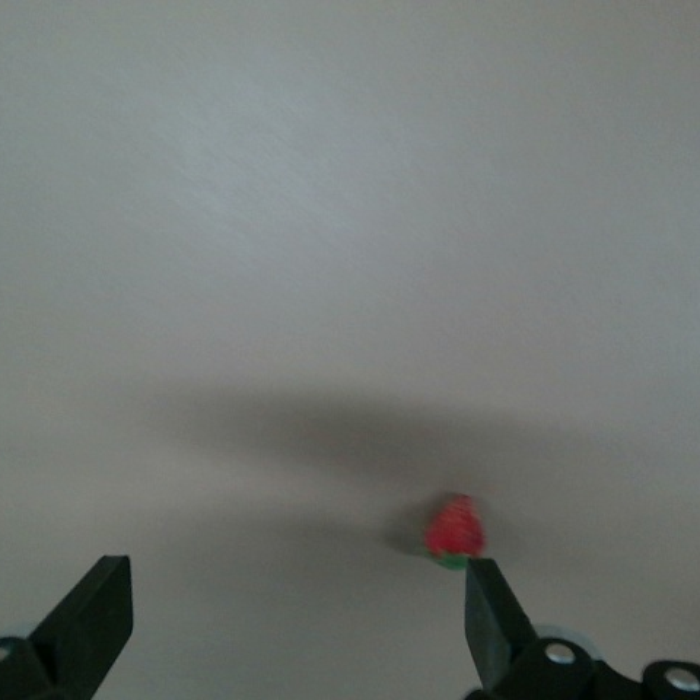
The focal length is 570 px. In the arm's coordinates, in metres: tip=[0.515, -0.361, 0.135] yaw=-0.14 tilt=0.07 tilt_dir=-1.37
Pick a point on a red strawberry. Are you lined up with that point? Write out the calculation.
Red strawberry: pixel (455, 538)
Where the gripper would land: (309, 434)
Error right in the picture ≈ 0.074 m
Error up in the picture ≈ -0.053 m
Picture right, in the arm's axes = (cos(yaw), sin(yaw)) = (cos(-0.14), sin(-0.14)) = (0.990, -0.140)
Picture up, in the arm's axes = (-sin(yaw), cos(yaw)) = (0.140, 0.990)
Move = error right × picture right + error up × picture up = 0.074 × (0.990, -0.140) + (-0.053) × (0.140, 0.990) = (0.066, -0.063) m
Target = tip + move = (0.515, -0.361) + (0.066, -0.063) = (0.581, -0.424) m
Distance to move = √(0.066² + (-0.063)²) = 0.091 m
Lined up (within 0.02 m)? 0.091 ≥ 0.02, so no
